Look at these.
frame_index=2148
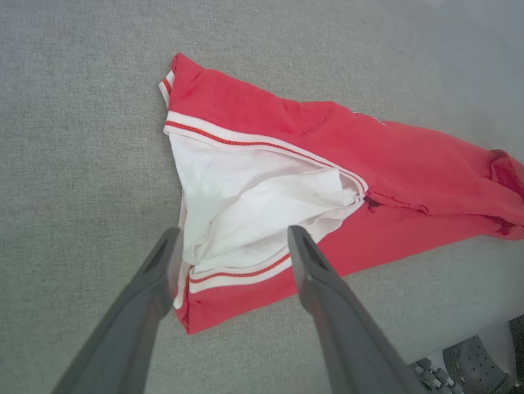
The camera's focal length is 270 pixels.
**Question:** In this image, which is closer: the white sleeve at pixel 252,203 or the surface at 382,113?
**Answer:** white sleeve at pixel 252,203

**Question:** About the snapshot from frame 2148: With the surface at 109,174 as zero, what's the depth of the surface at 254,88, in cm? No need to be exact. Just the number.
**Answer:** 4

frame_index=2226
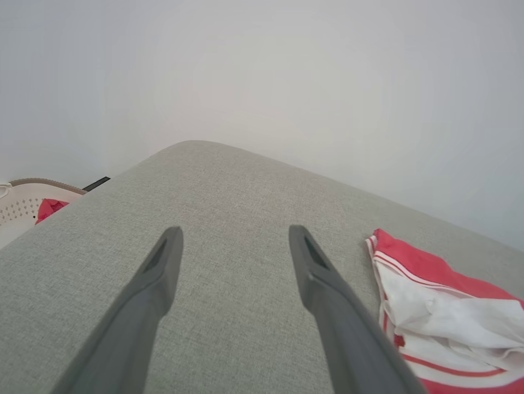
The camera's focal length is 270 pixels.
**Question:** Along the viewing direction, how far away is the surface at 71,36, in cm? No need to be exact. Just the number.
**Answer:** 59

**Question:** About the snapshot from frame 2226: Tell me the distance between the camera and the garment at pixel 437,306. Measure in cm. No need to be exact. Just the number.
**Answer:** 24

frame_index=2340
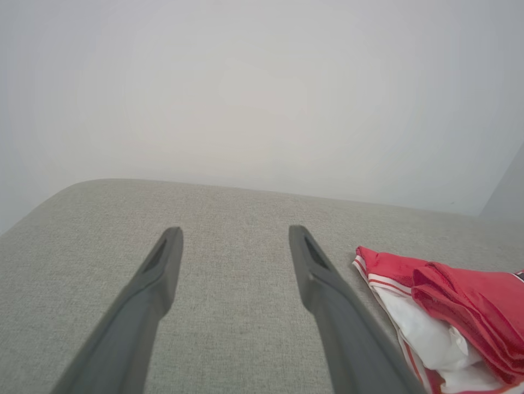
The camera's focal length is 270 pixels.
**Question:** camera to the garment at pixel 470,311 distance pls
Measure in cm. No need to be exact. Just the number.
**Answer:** 22

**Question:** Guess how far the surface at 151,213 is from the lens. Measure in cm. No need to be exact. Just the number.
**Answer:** 37

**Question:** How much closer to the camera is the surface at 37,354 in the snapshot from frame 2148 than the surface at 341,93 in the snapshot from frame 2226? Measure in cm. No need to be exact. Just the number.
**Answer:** 47

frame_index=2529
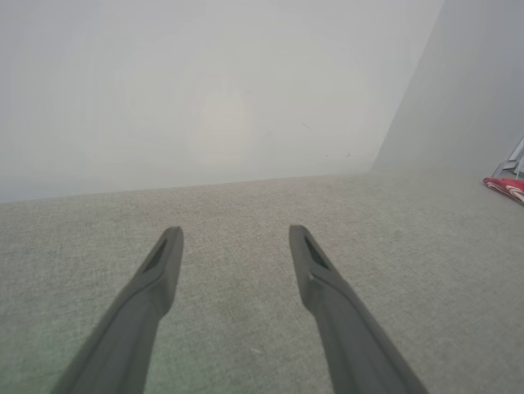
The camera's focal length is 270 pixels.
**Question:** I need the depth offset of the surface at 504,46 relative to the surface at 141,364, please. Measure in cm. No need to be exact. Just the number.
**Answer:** 64

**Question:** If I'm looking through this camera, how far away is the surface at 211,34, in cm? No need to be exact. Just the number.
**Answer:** 35

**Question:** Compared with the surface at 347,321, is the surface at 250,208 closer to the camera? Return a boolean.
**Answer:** false

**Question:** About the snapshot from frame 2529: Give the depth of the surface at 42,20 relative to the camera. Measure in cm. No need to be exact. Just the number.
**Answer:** 26

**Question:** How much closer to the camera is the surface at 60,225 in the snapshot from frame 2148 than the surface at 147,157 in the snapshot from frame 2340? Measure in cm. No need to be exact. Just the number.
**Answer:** 47

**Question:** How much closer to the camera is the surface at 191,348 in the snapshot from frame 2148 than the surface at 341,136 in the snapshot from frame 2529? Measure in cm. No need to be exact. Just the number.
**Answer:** 40

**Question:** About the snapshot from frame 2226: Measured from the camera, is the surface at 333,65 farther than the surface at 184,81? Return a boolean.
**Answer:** false

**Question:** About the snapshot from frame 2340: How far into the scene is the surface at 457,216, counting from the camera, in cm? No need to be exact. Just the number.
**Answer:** 52

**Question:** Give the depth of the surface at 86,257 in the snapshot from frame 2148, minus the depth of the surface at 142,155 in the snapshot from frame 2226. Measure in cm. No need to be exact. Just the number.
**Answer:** -66

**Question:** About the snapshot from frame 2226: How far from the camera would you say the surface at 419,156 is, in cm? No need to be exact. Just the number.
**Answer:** 64

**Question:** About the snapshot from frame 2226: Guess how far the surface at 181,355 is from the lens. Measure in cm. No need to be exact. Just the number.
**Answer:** 18

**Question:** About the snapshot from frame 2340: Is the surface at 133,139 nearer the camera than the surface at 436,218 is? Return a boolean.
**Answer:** false

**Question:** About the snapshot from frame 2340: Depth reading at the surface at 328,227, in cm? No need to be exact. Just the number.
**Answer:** 40

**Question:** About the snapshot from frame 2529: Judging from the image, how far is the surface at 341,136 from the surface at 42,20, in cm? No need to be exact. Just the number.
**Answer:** 52

